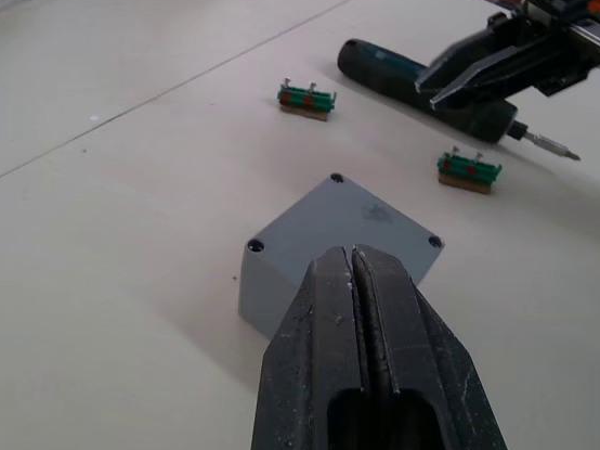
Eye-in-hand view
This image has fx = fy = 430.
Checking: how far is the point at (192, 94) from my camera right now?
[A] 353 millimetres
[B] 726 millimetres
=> A
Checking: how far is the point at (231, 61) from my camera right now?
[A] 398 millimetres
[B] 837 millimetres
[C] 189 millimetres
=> A
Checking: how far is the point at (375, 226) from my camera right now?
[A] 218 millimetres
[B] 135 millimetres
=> A
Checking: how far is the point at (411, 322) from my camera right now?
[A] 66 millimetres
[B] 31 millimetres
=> A
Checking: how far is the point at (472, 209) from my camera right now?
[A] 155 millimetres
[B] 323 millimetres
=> B
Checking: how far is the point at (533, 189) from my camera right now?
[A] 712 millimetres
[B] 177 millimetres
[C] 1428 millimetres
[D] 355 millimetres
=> D
